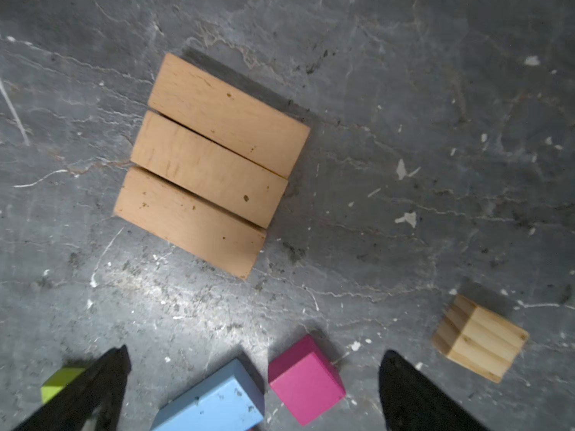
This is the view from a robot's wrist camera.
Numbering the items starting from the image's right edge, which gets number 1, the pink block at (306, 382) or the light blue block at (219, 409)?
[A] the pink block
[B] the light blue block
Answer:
A
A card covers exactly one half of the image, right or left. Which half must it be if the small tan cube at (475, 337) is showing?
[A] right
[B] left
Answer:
B
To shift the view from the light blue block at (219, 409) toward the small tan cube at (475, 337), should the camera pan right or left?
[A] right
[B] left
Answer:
A
